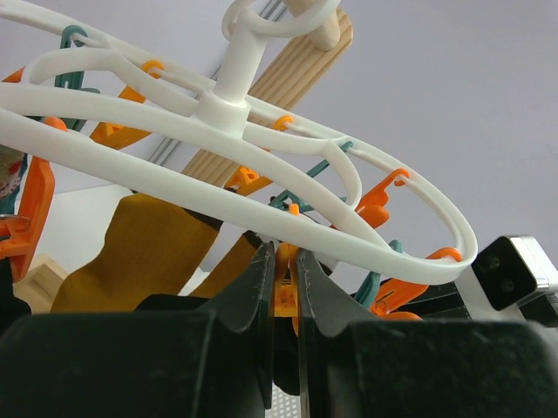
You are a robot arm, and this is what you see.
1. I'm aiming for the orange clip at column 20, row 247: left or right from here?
Horizontally, the orange clip at column 20, row 247 is offset from the gripper to the left.
